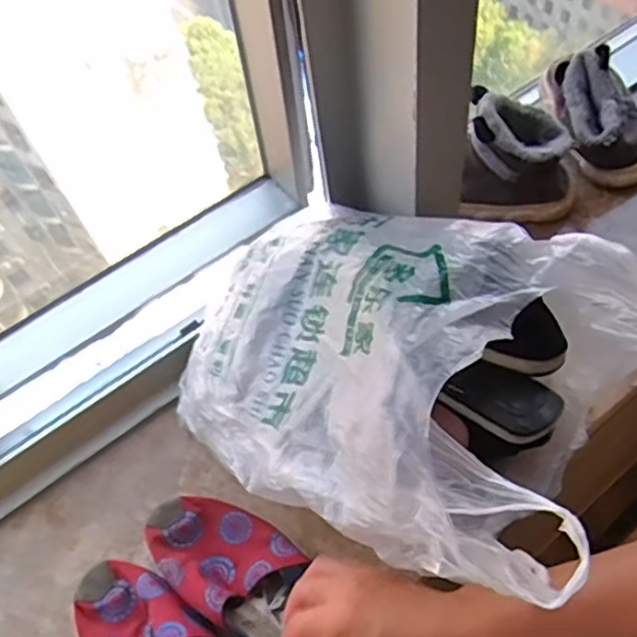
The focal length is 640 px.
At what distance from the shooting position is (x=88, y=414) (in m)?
0.69

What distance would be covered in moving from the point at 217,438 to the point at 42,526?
8.41 inches

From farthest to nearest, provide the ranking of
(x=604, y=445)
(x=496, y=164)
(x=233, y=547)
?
(x=604, y=445) → (x=496, y=164) → (x=233, y=547)

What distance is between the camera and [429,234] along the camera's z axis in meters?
0.52

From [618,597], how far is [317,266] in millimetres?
333

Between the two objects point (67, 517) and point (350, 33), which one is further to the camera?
point (67, 517)

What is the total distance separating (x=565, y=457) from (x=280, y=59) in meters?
0.43

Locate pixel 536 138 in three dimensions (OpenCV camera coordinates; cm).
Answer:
(25.4, -20.6, 75.7)

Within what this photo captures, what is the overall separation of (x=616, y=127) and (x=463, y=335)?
1.624ft

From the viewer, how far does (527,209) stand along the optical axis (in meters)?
0.77

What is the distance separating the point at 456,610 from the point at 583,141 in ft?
1.95

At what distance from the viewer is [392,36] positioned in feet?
1.68

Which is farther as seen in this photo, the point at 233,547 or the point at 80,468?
the point at 80,468

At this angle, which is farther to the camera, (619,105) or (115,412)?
(619,105)

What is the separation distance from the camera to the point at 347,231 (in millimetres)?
543

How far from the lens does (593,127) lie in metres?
0.80

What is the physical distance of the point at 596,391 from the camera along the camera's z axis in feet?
1.93

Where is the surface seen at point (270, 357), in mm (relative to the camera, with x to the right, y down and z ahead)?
(-39, 34, 546)

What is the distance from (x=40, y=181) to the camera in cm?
76.1

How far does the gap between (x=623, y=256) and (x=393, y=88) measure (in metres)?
0.23

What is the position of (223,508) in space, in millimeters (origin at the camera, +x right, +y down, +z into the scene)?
(-87, 176, 588)

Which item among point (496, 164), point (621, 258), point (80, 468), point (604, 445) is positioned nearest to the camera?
point (621, 258)

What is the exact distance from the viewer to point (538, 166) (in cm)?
72.5
